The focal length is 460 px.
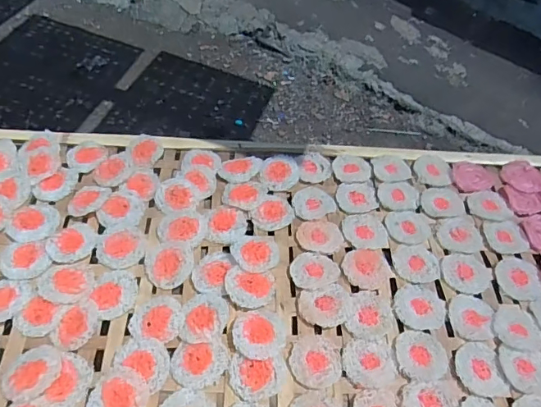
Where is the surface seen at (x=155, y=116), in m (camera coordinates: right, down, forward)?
(-0.438, -0.329, 1.767)

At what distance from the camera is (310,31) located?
78.76 inches

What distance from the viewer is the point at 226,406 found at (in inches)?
21.04

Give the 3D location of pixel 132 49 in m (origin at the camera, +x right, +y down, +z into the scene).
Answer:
(-0.571, -0.635, 1.920)

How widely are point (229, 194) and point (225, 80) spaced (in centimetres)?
131.9

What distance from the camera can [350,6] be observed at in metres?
2.10

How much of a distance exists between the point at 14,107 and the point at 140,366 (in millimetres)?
1484

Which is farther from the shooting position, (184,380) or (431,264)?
(431,264)

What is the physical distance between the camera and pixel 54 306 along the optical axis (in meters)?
0.58

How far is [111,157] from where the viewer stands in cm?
72.9

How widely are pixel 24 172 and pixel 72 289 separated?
0.725ft

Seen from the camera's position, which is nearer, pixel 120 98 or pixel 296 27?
pixel 120 98

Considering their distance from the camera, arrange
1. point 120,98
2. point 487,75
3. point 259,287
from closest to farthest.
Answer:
point 259,287 → point 120,98 → point 487,75

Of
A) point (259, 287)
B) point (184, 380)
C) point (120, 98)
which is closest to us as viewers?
point (184, 380)

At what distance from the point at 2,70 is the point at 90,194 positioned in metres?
1.40

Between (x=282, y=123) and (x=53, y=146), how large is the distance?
120.9cm

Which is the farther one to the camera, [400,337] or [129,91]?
[129,91]

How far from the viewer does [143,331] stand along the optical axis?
572 mm

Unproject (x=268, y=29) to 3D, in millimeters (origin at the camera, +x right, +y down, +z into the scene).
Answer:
(-9, -758, 2022)

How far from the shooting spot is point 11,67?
1772 mm

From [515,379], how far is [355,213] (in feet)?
0.96

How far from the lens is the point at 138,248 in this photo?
2.111ft

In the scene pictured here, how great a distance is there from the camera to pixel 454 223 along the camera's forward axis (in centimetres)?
69.6
